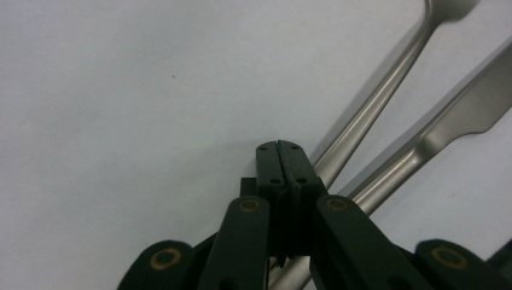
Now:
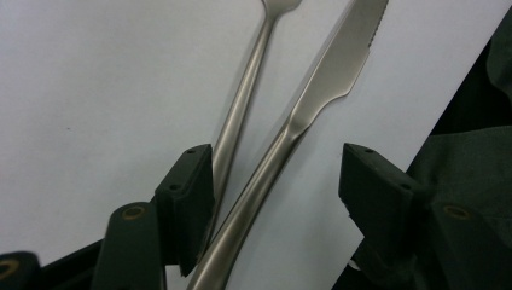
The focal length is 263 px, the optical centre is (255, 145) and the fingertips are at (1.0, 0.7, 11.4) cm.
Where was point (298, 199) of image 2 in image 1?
[393, 231]
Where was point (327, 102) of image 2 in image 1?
[462, 134]
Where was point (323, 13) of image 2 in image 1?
[485, 36]
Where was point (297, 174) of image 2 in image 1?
[402, 202]
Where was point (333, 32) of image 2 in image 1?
[490, 60]
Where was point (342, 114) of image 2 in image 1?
[469, 151]
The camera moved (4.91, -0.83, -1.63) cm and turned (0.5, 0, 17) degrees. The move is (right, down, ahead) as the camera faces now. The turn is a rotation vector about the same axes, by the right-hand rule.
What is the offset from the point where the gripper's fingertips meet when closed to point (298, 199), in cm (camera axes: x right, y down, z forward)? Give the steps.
In image 1: (393, 231)
Lens distortion: small
Corrected for the turn = (393, 231) rotated by (-0.5, 0, -17) degrees = (413, 189)
Parallax in x = 413 - 298 = 115 px
Pixels from centre = 413 - 255 = 158 px
Depth = (focal length * move right - pixels from centre * move ahead) / parallax = (263 * 4.91 - 158 * (-1.63)) / 115 = (1291.33 - (-257.54)) / 115 = 1548.87 / 115 = 13.5 cm
Right of the camera = (x - centre x) * depth / focal length = (298 - 255) * 13.5 / 263 = 2.2 cm
Down from the camera = (y - centre y) * depth / focal length = (199 - 145) * 13.5 / 263 = 2.8 cm
From the fingertips = (right, down, depth) - fingertips = (2.2, 2.8, 13.5) - (1.0, 0.7, 11.4) = (1.2, 2.1, 2.1) cm
Would closing now pinch that exact spot? no
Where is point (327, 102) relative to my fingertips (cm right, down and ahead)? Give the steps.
In image 1: (462, 134)
Lens distortion: small
Corrected for the turn = (462, 134) rotated by (-0.5, 0, -17) degrees = (450, 76)
Parallax in x = 450 - 327 = 123 px
Pixels from centre = 450 - 255 = 195 px
Depth = (focal length * move right - pixels from centre * move ahead) / parallax = (263 * 4.91 - 195 * (-1.63)) / 123 = (1291.33 - (-317.85)) / 123 = 1609.18 / 123 = 13.1 cm
Right of the camera = (x - centre x) * depth / focal length = (327 - 255) * 13.1 / 263 = 3.6 cm
Down from the camera = (y - centre y) * depth / focal length = (102 - 145) * 13.1 / 263 = -2.1 cm
From the fingertips = (right, down, depth) - fingertips = (3.6, -2.1, 13.1) - (1.0, 0.7, 11.4) = (2.6, -2.8, 1.7) cm
Would closing now pinch that exact spot? no
